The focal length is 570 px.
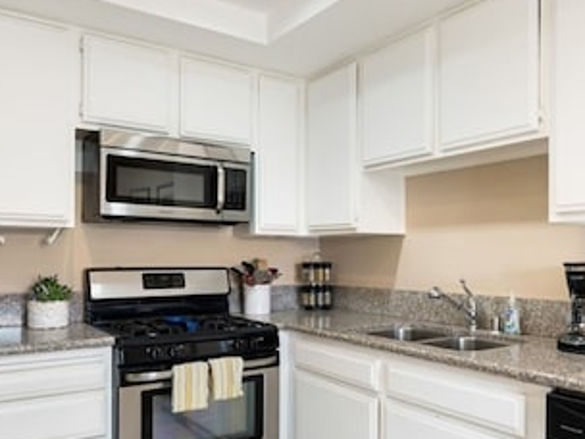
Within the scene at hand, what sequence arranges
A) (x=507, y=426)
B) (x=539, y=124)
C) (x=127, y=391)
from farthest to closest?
(x=127, y=391) > (x=539, y=124) > (x=507, y=426)

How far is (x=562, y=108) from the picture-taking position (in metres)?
1.91

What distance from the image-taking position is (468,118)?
2276 millimetres

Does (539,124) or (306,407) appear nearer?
(539,124)

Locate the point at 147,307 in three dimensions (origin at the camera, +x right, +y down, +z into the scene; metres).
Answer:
(-0.75, 0.47, 3.05)

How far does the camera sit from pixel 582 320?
193cm

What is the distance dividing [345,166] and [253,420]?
1.36 metres

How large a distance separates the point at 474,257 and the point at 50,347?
6.09 feet

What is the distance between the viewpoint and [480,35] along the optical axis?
2233mm

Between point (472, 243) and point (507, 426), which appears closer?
point (507, 426)

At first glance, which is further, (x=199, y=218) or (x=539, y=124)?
(x=199, y=218)

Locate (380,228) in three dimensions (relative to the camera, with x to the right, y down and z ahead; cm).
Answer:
(47, 5, 301)

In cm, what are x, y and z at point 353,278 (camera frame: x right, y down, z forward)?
(38, 36, 341)

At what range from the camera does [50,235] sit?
9.44 feet

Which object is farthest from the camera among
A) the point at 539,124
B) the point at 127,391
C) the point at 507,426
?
the point at 127,391

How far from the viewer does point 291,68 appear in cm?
322

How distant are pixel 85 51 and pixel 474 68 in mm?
1725

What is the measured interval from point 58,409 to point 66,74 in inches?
57.1

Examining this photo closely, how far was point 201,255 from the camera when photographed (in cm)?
329

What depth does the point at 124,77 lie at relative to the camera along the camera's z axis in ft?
9.27

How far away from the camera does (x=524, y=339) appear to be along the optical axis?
2.23 metres

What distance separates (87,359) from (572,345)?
6.10 feet

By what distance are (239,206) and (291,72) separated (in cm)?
83
